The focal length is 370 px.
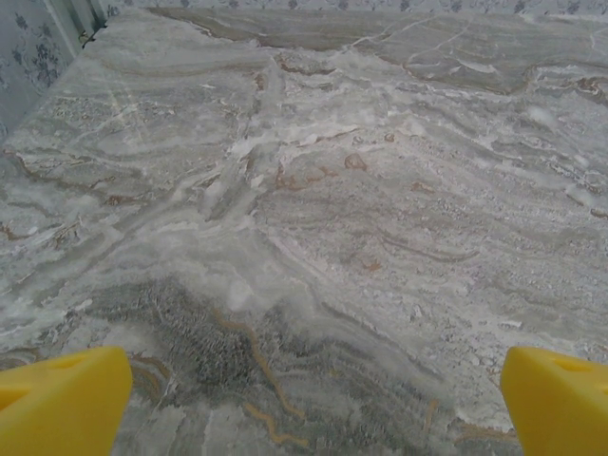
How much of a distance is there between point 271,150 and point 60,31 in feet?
1.130

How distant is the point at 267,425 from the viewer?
140 mm

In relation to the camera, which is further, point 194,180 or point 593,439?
point 194,180

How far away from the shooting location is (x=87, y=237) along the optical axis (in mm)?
196

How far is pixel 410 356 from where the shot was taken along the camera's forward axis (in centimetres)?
15.5

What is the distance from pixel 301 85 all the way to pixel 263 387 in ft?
0.716

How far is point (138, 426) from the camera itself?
0.460ft

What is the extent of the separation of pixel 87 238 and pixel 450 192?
0.201 m

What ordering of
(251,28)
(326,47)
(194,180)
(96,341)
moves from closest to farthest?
1. (96,341)
2. (194,180)
3. (326,47)
4. (251,28)

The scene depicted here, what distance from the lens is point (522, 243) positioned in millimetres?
190

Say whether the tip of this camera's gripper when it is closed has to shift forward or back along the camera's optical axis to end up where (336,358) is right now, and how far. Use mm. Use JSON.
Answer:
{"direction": "forward", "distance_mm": 62}

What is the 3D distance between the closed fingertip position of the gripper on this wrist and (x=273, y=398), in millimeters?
63

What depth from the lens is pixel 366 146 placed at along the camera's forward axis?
0.238 m

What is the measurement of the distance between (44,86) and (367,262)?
28.5 centimetres

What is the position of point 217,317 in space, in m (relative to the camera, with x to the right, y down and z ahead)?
(-0.038, 0.040, 0.167)

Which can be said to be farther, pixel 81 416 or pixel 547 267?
pixel 547 267

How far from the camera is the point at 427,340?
16.0 cm

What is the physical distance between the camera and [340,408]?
0.471ft

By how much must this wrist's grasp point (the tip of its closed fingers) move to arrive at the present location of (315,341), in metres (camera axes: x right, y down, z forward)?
(0.004, 0.014, 0.067)

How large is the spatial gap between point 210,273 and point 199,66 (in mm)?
201

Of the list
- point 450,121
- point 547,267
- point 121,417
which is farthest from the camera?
point 450,121

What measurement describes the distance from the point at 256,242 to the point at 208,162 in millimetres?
70

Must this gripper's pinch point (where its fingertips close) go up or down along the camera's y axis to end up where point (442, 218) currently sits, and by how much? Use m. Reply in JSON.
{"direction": "up", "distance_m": 0.040}

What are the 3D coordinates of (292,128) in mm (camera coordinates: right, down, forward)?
(-7, -67, 250)

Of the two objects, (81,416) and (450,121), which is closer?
(81,416)

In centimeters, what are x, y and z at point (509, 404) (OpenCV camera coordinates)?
(5.0, 4.3, 8.9)

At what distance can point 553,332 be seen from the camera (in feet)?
0.529
